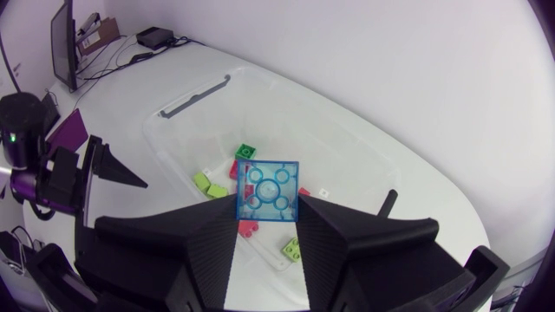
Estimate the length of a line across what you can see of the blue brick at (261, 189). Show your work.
Physical size: about 3.1 cm
Opposite edges: (236, 189), (298, 191)
Apparent size = sqrt((298 - 236)^2 + (191 - 189)^2) = 62 px
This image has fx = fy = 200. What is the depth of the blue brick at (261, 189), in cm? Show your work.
Depth = focal length * physical size / apparent size = 200 * 3.1 / 62 = 10.0 cm
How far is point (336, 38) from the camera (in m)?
0.41
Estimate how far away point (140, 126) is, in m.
0.43
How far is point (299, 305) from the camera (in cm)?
23.7
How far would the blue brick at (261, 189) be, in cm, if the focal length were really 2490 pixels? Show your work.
Depth = focal length * physical size / apparent size = 2490 * 3.1 / 62 = 124.5 cm
